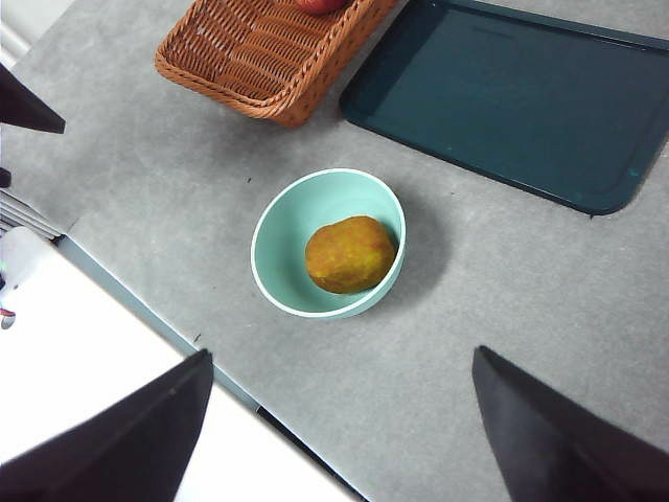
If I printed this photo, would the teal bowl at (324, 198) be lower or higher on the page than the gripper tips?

higher

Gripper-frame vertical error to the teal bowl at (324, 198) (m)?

down: 0.03 m

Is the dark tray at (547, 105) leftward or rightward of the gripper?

right

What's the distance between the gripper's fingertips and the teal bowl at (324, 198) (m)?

approx. 0.28 m

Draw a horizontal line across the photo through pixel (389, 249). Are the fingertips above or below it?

below

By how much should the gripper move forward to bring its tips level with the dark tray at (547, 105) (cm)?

approx. 30 cm

